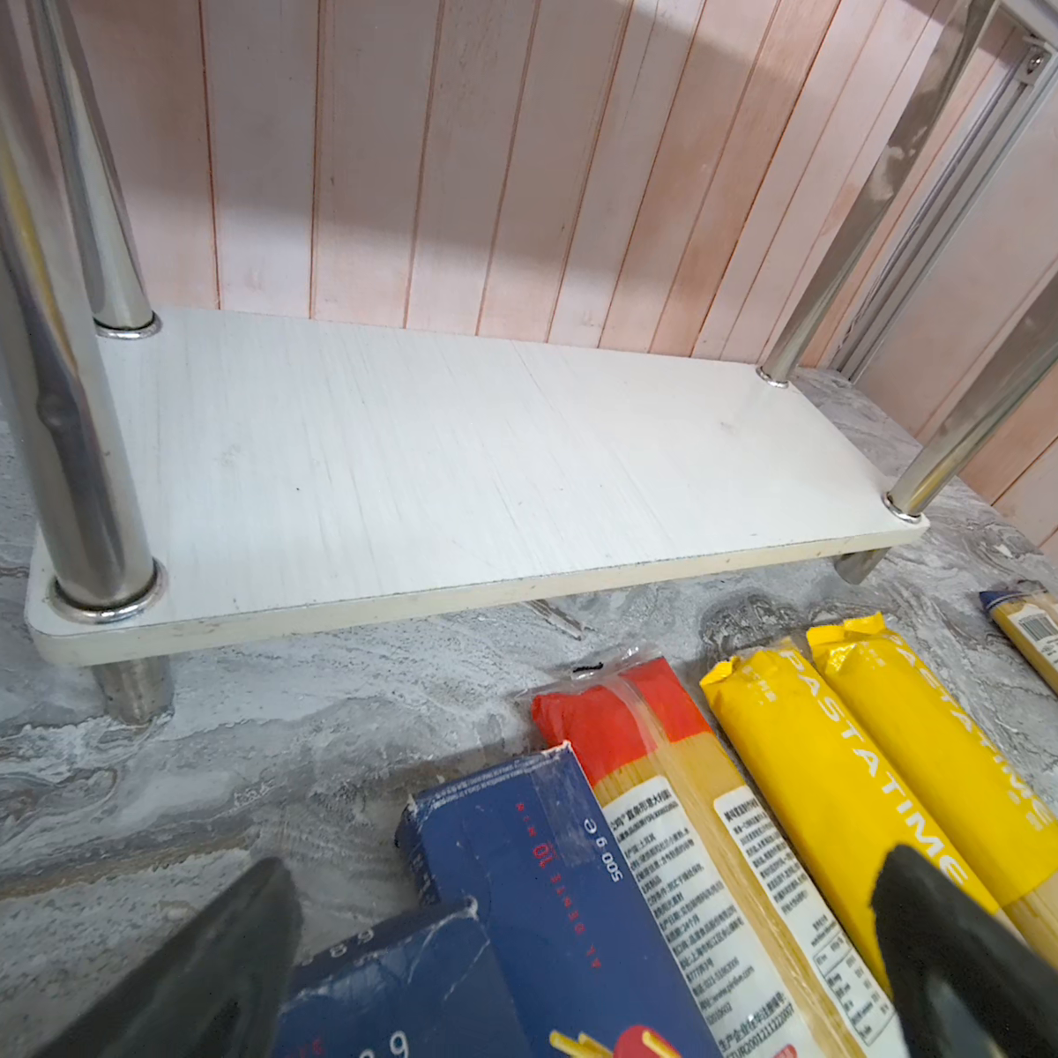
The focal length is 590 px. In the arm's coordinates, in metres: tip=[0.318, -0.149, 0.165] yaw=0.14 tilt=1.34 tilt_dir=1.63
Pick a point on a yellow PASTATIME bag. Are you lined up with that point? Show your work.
Yellow PASTATIME bag: at (1016, 843)
Going straight down, the gripper lands at: (476, 1035)
Gap right in the image ≈ 0.283 m
Gap up in the image ≈ 0.099 m
Image right, in the arm's axes = (cos(yaw), sin(yaw)) = (cos(0.14), sin(0.14)) = (0.990, 0.140)
Image up, in the arm's axes = (-sin(yaw), cos(yaw)) = (-0.140, 0.990)
Move = gap right · image right + gap up · image up = 0.283 · (0.990, 0.140) + 0.099 · (-0.140, 0.990) = (0.266, 0.138) m
Goal = tip + move = (0.318, -0.149) + (0.266, 0.138) = (0.584, -0.011) m
Length of the move = √(0.266² + 0.138²) = 0.300 m
Lined up (within 0.02 m)? 0.300 ≥ 0.02, so no
